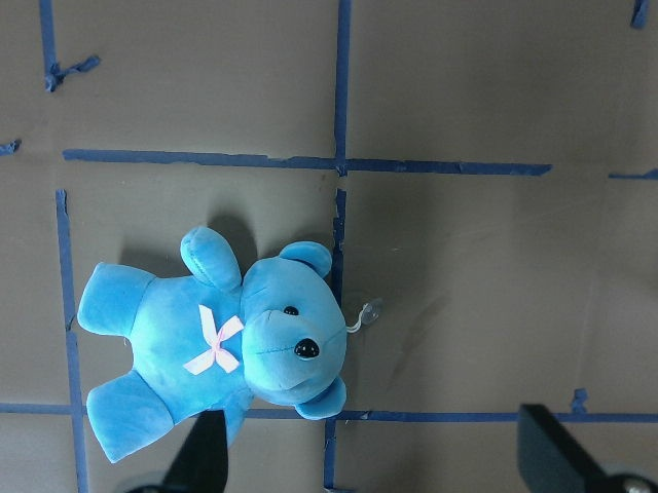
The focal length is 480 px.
### distance camera point <317, 233>
A) 0.219 meters
B) 1.560 meters
C) 0.811 meters
D) 0.422 meters
D)

### Where along the depth axis is point <25, 164>, counting from the camera?
A) 0.255 meters
B) 0.160 meters
C) 0.642 meters
D) 0.404 meters
D)

### How far is point <430, 394> from where the picture was taken?
A) 0.217 meters
B) 0.456 meters
C) 0.103 meters
D) 0.049 meters
B)

### What depth would a depth sensor at the camera report for point <427, 290>?
A) 0.096 meters
B) 0.204 meters
C) 0.435 meters
C)

### Tell which is farther away: point <13, 76> or point <630, 412>.
A) point <630, 412>
B) point <13, 76>
A)

### Find the distance between point <609, 394> and the camera.
A) 0.841 meters
B) 0.461 meters
C) 1.534 meters
D) 2.800 meters
B)

### Using depth, how far is point <430, 394> from point <25, 164>?
A) 0.241 meters
B) 0.416 meters
B)

